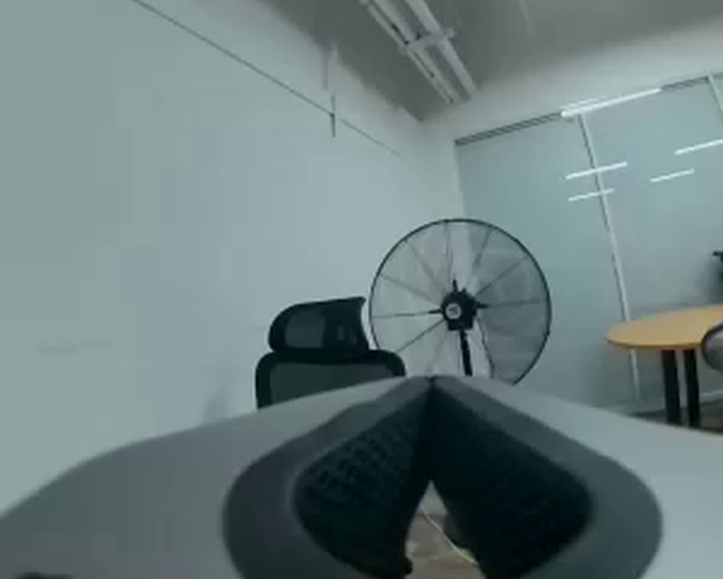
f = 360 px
pixel (177, 235) depth (from camera) - 1.10 meters.
real distance pixel (519, 145) to pixel (721, 83) - 1.69 meters.
Euclidean distance pixel (254, 6) to pixel (401, 133) - 1.44 meters.
measured depth of pixel (480, 138) - 2.63 meters.
3D dist pixel (225, 353) to pixel (480, 138) - 2.44 meters.
pixel (519, 145) depth (from camera) - 2.48 meters.
pixel (254, 6) distance to camera - 1.35 meters.
pixel (401, 133) camera range - 2.52 meters.
